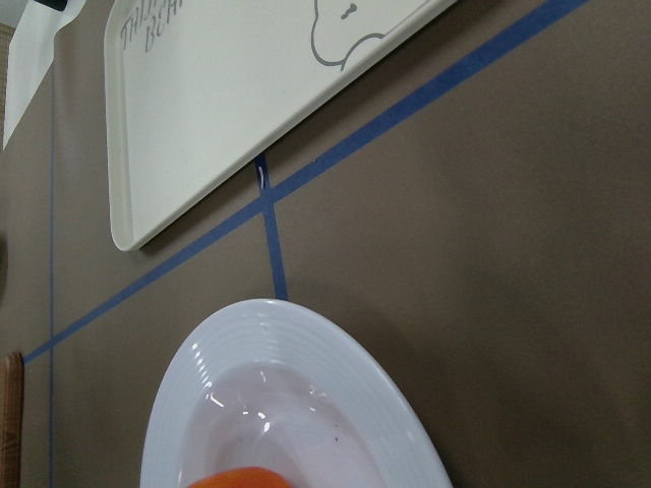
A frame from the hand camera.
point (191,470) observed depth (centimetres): 26.3
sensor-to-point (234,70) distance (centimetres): 32.2
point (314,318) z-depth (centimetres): 19.6
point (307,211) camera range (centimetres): 25.9
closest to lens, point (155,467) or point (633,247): point (633,247)
